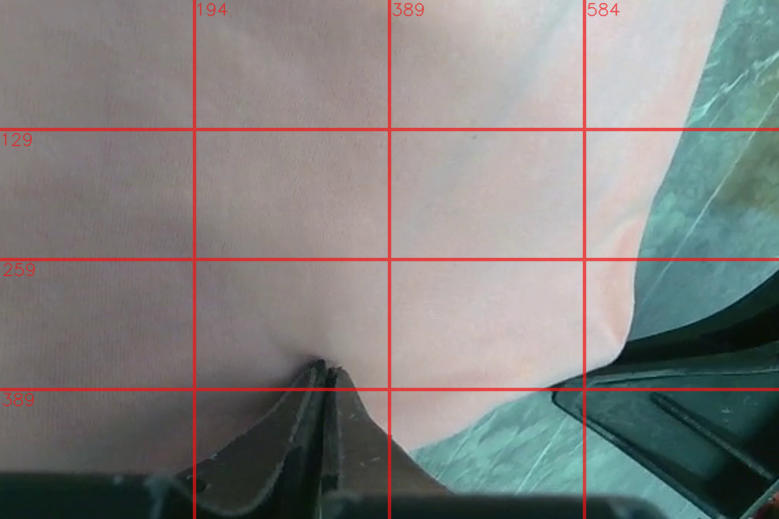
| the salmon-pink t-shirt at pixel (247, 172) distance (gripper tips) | 6cm |
